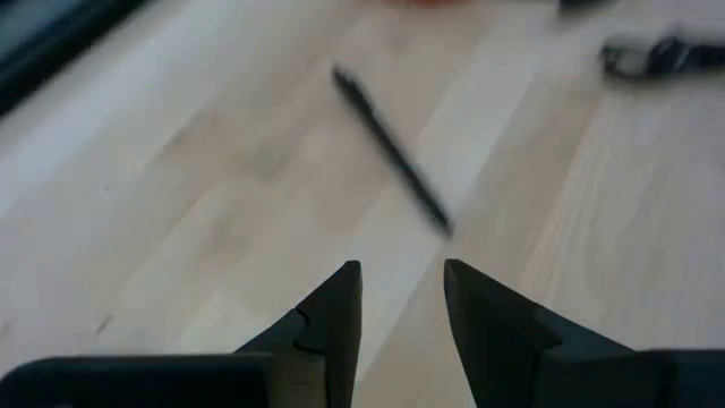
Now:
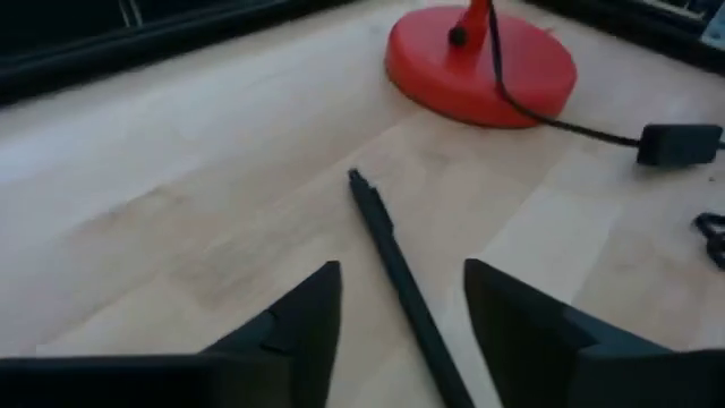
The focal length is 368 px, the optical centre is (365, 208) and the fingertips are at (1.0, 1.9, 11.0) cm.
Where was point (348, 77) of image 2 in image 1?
out of view
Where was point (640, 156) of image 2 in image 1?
[558, 4]
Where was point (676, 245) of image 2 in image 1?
[582, 73]
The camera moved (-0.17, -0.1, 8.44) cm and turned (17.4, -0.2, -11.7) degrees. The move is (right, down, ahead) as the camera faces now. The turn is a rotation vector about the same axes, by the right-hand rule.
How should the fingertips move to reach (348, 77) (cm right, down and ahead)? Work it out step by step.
Match in image 1: out of view, so can't triangulate
Depth by eye ≈ 28.2 cm
Right of the camera = (x - centre x) · depth / focal length = (348 - 365) · 28.2 / 368 = -1.3 cm
Down from the camera = (y - centre y) · depth / focal length = (77 - 208) · 28.2 / 368 = -10.0 cm
From the fingertips = (right, down, depth) - fingertips = (-1.3, -10.0, 28.2) - (1.0, 1.9, 11.0) = (-2.3, -11.9, 17.2) cm
Between the fingers? no
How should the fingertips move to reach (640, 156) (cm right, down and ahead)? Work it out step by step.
Match in image 1: (558, 4)
Lens distortion: small
Without the rotation = (558, 4) rotated by (-17.4, 0.2, 11.7) degrees = (565, 169)
Shift in x = 565 - 640 = -75 px
Pixels from centre = 565 - 365 = 200 px
Depth = (focal length · move right - pixels from centre · move ahead) / shift = (368 · (-0.17) - 200 · 8.44) / (-75) = (-62.56 - 1688) / (-75) = -1750.56 / (-75) = 23.3 cm
Right of the camera ≈ 17.7 cm
Down from the camera ≈ -3.3 cm
From the fingertips = (right, down, depth) - fingertips = (17.7, -3.3, 23.3) - (1.0, 1.9, 11.0) = (16.7, -5.2, 12.3) cm
Between the fingers? no
